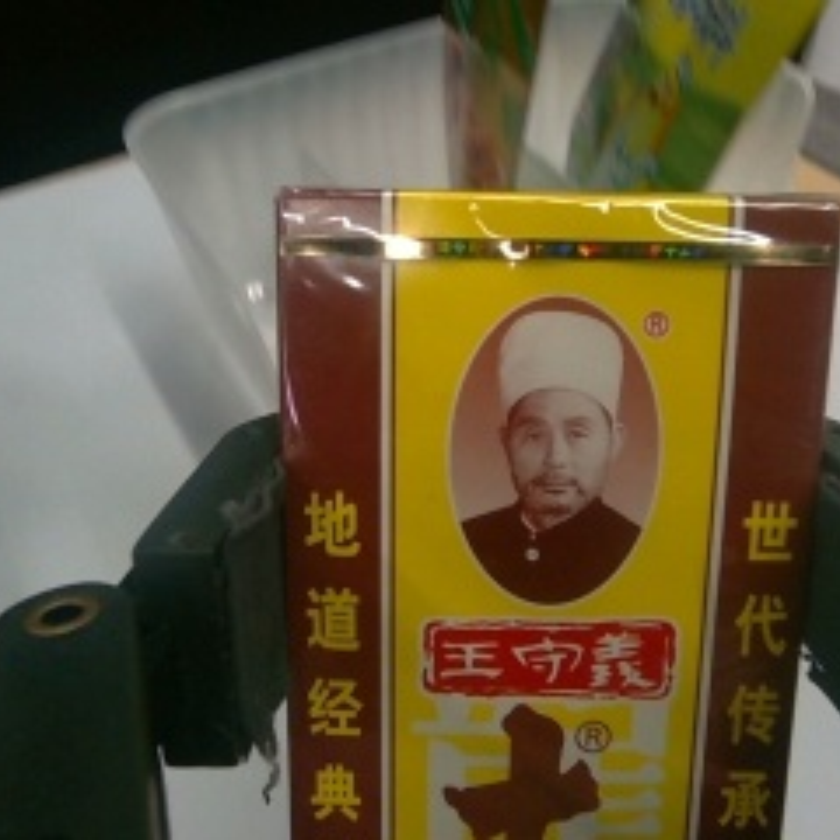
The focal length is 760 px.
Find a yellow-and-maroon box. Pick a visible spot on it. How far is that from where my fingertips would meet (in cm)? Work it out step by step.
Where the fingertips would meet: pixel (527, 478), depth: about 11.2 cm
Yellow-and-maroon box: pixel (554, 351), depth: about 7.6 cm
Forward = object depth - fingertip depth = 7.6 - 11.2 = -3.6 cm
Right of the fingertips: about 0.0 cm
Down from the fingertips: about -1.5 cm
Total distance = sqrt(forward^2 + right^2 + down^2) = sqrt((-3.6)^2 + 0.0^2 + (-1.5)^2) = 3.9 cm
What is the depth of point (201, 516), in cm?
7.2
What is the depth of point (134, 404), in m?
0.304
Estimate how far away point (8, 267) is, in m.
0.363
